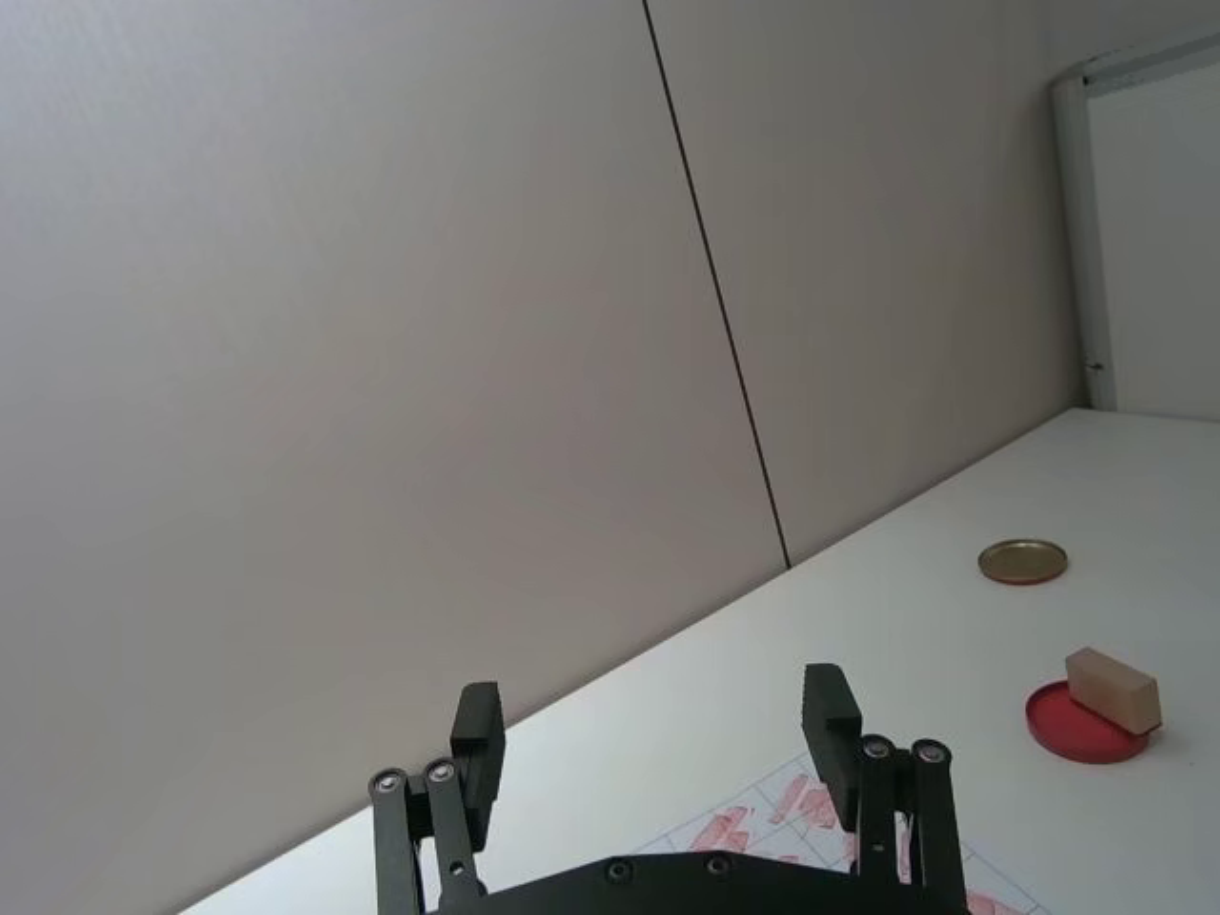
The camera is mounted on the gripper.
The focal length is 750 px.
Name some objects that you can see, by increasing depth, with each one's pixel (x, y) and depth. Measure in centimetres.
- wooden block: [1116, 691]; 41.7 cm
- paper with red marks: [788, 814]; 43.0 cm
- red round lid: [1062, 727]; 43.7 cm
- gold metal lid: [1007, 561]; 61.6 cm
- whiteboard: [1140, 128]; 74.4 cm

